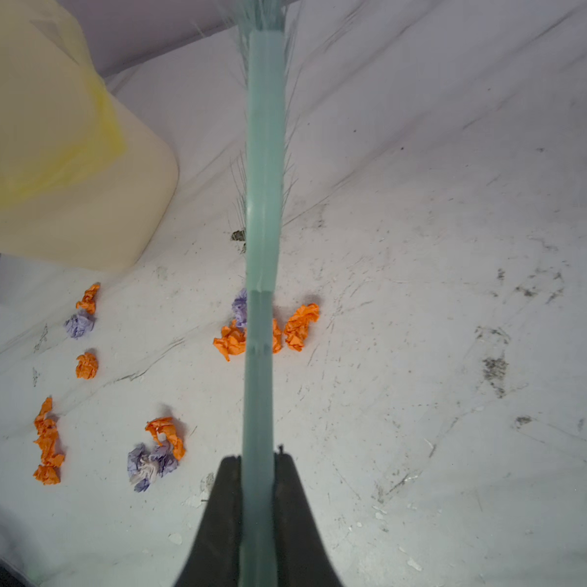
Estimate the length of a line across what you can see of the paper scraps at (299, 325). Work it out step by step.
Actual size: about 4.5 cm
Edge pixels: (288, 347), (311, 303)
Size in the image = sqrt((311 - 288)^2 + (347 - 303)^2) = 50 px
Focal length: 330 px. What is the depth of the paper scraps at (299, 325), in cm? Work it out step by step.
Distance from the camera = focal length * actual size / size in the image = 330 * 4.5 / 50 = 29.7 cm
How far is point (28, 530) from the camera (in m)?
0.457
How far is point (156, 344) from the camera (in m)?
0.406
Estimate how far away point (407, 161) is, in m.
0.304
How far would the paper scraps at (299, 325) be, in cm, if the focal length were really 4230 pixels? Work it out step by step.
Distance from the camera = focal length * actual size / size in the image = 4230 * 4.5 / 50 = 380.7 cm
